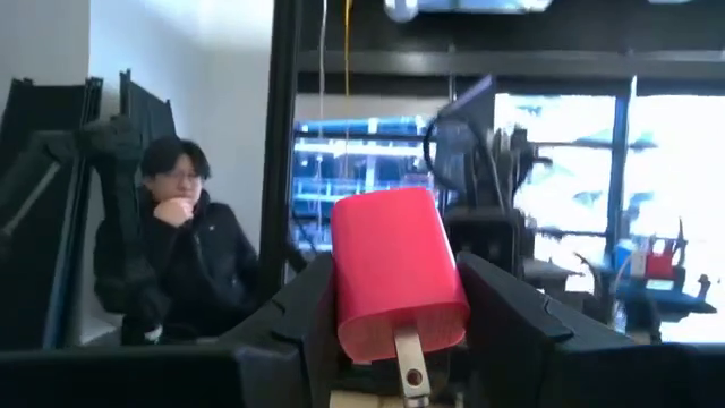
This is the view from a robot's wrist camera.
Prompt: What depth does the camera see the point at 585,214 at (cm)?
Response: Roughly 340.8 centimetres.

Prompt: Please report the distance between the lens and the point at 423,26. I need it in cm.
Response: 342.2 centimetres from the camera.

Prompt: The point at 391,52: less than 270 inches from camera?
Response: Yes

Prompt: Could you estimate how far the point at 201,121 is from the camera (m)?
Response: That's 3.223 metres.

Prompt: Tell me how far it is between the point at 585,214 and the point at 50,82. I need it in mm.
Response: The distance is about 4309 millimetres.

